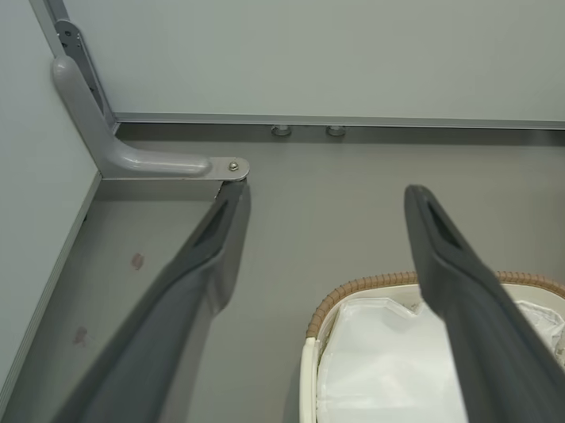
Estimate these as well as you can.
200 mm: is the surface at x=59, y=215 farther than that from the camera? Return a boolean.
True
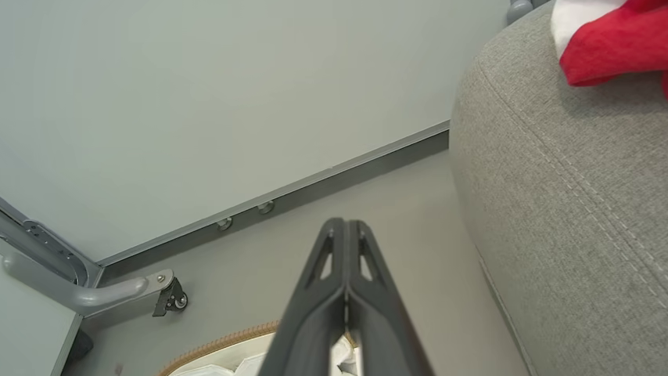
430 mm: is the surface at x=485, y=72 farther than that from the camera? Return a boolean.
False
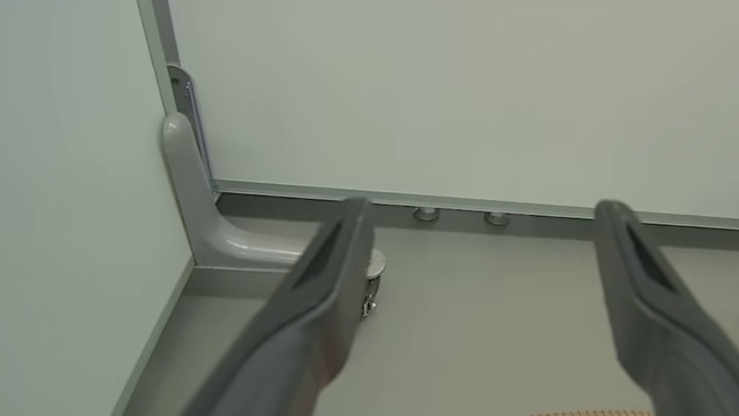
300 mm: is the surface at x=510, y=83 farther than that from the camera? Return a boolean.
True
